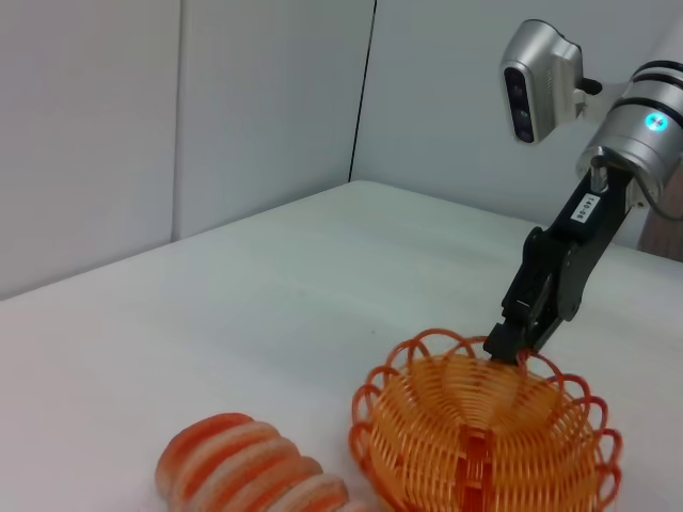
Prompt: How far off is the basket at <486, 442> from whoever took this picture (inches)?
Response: About 13.7 in.

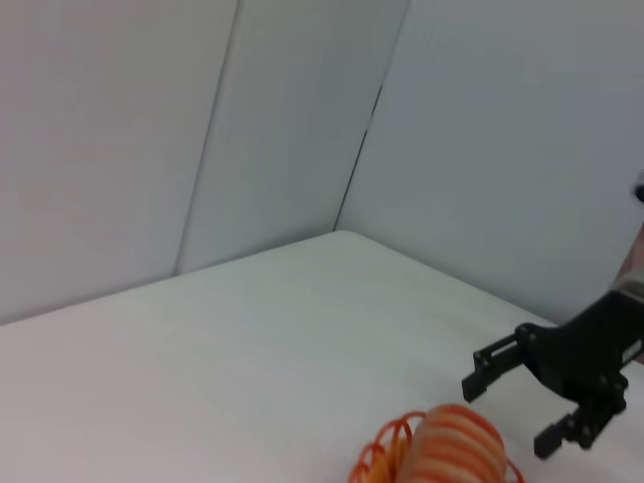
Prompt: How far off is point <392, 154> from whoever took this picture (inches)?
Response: About 34.2 in.

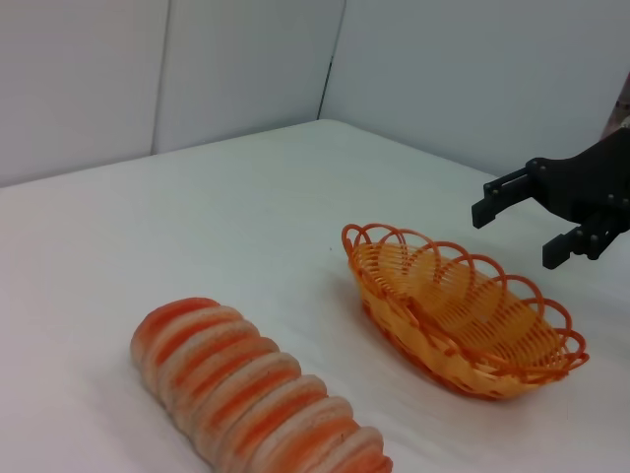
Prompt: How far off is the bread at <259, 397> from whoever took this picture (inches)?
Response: About 10.1 in.

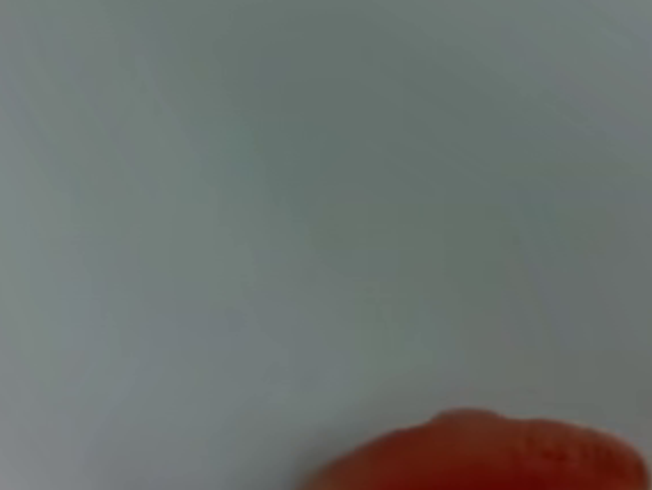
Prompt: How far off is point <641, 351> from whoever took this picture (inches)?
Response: About 10.2 in.

